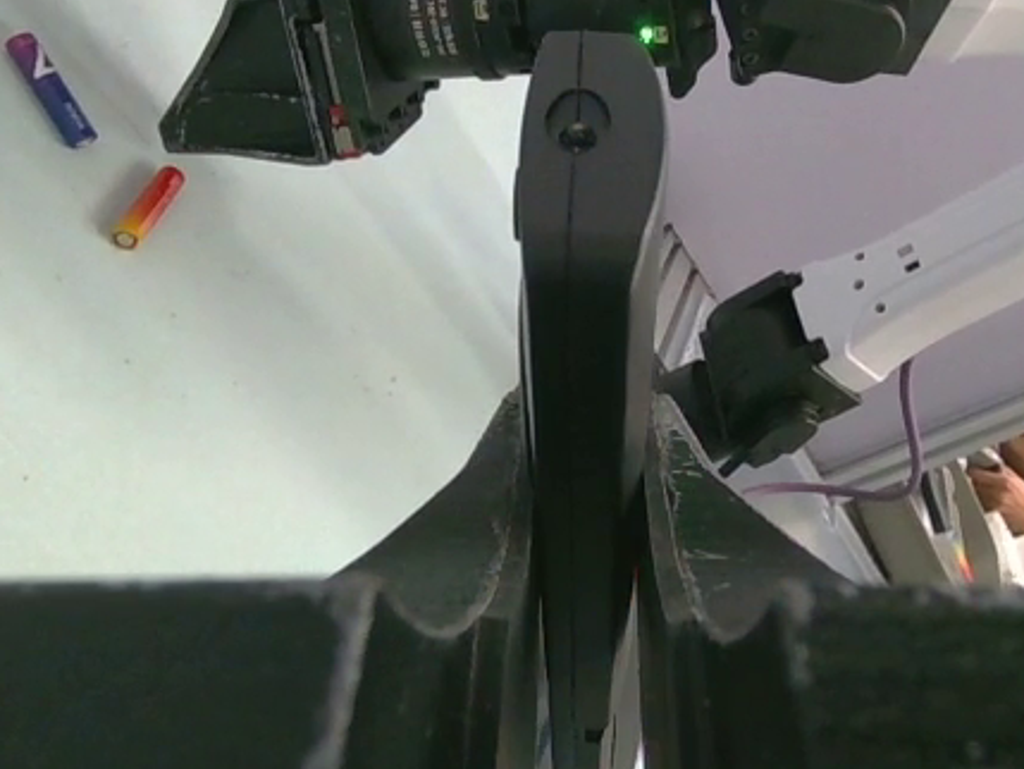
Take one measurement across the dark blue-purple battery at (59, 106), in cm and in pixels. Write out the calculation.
Actual size ≈ 4.4 cm
Edges: (16, 37), (84, 144)
Size in the image = sqrt((84 - 16)^2 + (144 - 37)^2) = 127 px
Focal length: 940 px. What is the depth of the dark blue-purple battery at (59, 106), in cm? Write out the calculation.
Depth = focal length * actual size / size in the image = 940 * 4.4 / 127 = 32.6 cm
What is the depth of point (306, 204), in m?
0.435
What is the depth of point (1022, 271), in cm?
45.9
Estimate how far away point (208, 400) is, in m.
0.335
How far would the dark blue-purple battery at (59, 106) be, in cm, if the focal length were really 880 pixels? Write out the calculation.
Depth = focal length * actual size / size in the image = 880 * 4.4 / 127 = 30.5 cm
